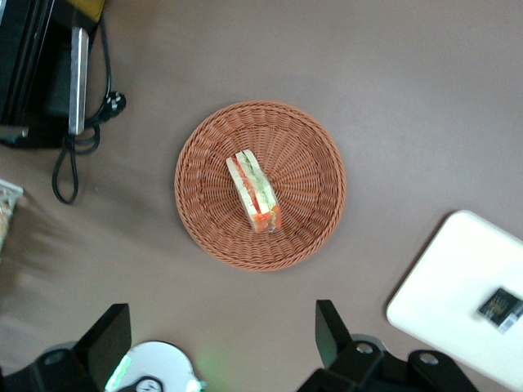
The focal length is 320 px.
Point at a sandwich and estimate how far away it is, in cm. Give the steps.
Pixel: (252, 189)
Endpoints: (240, 197), (270, 185)
Apparent span = √((270 - 240)² + (197 - 185)²) = 32 px
Actual span ≈ 5.0 cm
Distance = focal length · actual span / apparent span = 320 · 5.0 / 32 = 50.0 cm
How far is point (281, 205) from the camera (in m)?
0.584
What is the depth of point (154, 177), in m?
0.594
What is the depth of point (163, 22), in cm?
54.5
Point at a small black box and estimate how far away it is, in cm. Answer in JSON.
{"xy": [501, 307], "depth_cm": 60.4}
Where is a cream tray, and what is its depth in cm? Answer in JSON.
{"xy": [441, 302], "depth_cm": 63.7}
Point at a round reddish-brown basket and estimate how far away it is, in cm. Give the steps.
Pixel: (310, 162)
Endpoints: (174, 186), (346, 186)
Apparent span = 346 - 174 = 172 px
Actual span ≈ 29.3 cm
Distance = focal length · actual span / apparent span = 320 · 29.3 / 172 = 54.5 cm
